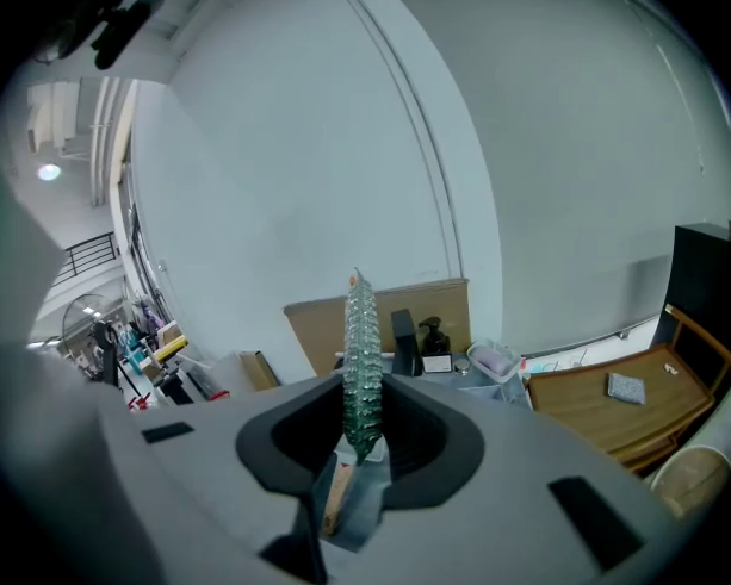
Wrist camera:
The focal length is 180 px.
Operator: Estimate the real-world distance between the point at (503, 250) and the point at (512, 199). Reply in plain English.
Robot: The straight-line distance between the point at (503, 250) and the point at (512, 199) is 0.132 m.
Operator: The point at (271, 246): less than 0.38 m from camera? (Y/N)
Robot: N
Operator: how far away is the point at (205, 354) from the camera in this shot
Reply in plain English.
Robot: The point at (205, 354) has a depth from the camera of 1.232 m.
